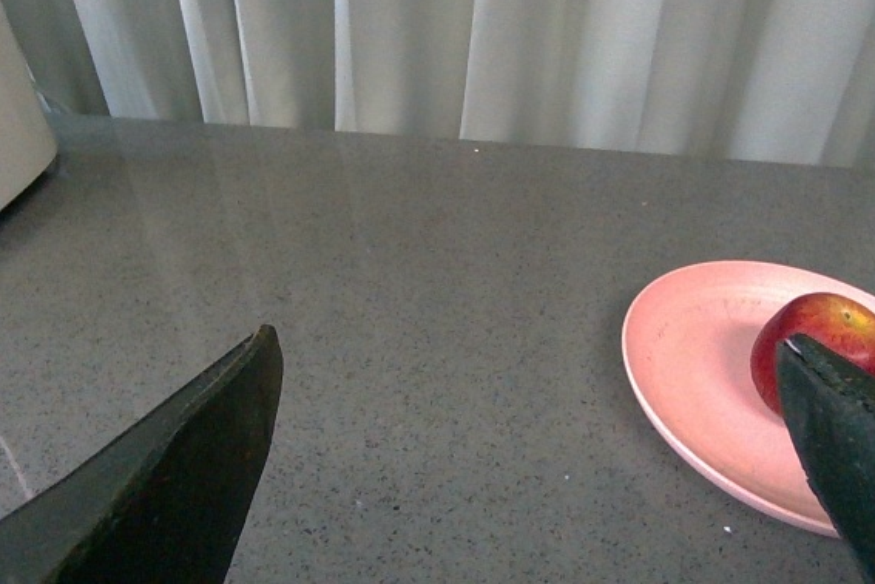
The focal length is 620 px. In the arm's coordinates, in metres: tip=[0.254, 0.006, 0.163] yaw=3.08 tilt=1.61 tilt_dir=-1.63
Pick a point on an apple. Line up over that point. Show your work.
Apple: pixel (832, 331)
Spot straight below the gripper: below the image
Gap right in the image ≈ 0.210 m
Gap up in the image ≈ 0.207 m
Image right, in the arm's axes = (cos(yaw), sin(yaw)) = (cos(3.08), sin(3.08)) = (-0.998, 0.062)
Image up, in the arm's axes = (-sin(yaw), cos(yaw)) = (-0.062, -0.998)
Move = gap right × image right + gap up × image up = 0.210 × (-0.998, 0.062) + 0.207 × (-0.062, -0.998) = (-0.222, -0.194) m
Goal = tip + move = (0.254, 0.006) + (-0.222, -0.194) = (0.032, -0.188) m
Distance to move = √((-0.222)² + (-0.194)²) = 0.295 m
Lined up before moving (within 0.02 m)? 0.295 ≥ 0.02, so no
